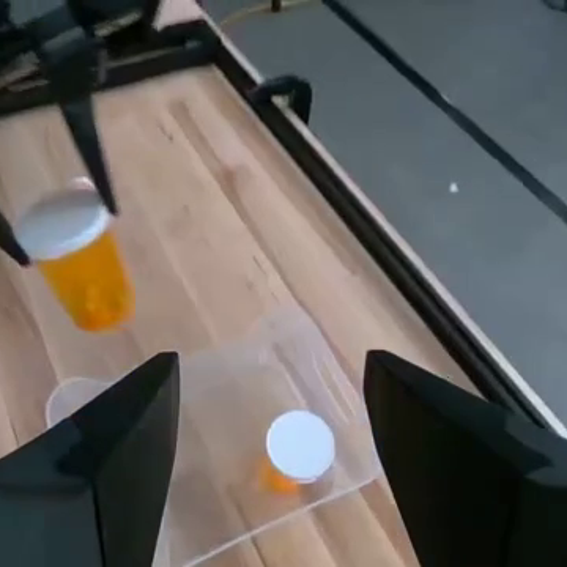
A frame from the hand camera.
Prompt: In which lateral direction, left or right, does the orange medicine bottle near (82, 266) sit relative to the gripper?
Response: Left

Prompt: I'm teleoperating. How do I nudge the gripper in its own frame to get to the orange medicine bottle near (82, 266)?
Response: 8.3 cm left, 2.4 cm down, 13.7 cm forward

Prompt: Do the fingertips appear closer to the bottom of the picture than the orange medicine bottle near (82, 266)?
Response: Yes

